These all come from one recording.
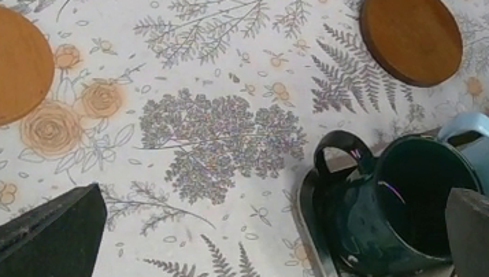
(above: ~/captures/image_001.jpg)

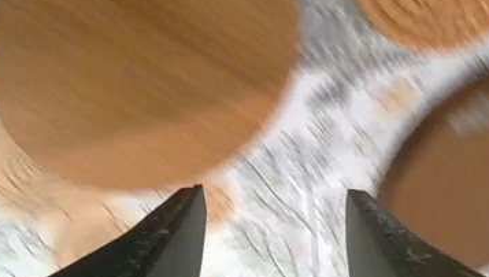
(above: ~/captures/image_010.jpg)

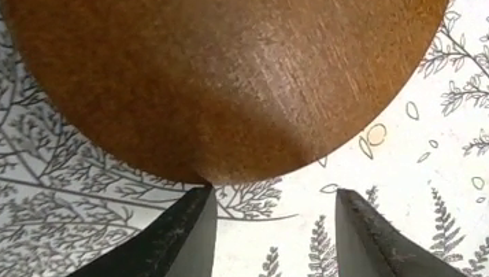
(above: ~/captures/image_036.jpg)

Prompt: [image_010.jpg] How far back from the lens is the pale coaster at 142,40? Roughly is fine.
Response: 0.16 m

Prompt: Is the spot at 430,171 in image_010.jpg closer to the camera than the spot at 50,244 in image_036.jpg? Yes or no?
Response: no

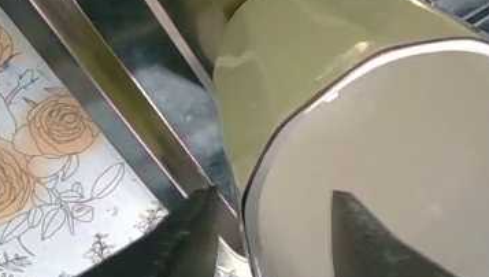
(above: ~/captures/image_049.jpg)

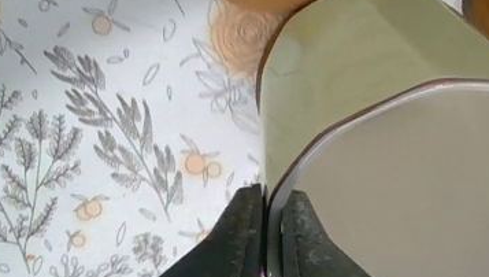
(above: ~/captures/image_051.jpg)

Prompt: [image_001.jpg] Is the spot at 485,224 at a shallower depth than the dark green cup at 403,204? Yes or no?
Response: yes

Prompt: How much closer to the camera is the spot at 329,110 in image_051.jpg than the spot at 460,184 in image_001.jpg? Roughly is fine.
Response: 0.28 m

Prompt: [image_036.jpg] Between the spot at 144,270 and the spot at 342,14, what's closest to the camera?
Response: the spot at 144,270

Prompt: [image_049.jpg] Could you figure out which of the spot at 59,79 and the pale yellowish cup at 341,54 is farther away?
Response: the spot at 59,79

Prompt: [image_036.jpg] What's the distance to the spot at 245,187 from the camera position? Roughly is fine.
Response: 0.16 m

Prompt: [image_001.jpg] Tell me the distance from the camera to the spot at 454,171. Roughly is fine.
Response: 0.42 m

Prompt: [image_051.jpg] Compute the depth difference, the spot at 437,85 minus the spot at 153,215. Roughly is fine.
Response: -0.21 m

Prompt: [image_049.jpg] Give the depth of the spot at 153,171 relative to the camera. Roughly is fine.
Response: 0.24 m

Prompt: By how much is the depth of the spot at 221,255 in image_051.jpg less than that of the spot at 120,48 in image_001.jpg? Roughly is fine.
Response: 0.35 m

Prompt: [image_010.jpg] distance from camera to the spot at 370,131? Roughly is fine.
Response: 0.22 m

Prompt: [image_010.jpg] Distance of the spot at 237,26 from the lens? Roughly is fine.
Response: 0.17 m

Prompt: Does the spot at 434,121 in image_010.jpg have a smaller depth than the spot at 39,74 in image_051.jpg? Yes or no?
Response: yes

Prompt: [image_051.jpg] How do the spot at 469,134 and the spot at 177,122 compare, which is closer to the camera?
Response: the spot at 469,134

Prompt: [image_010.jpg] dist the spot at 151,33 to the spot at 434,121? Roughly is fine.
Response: 0.12 m

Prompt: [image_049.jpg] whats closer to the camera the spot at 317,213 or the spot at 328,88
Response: the spot at 328,88

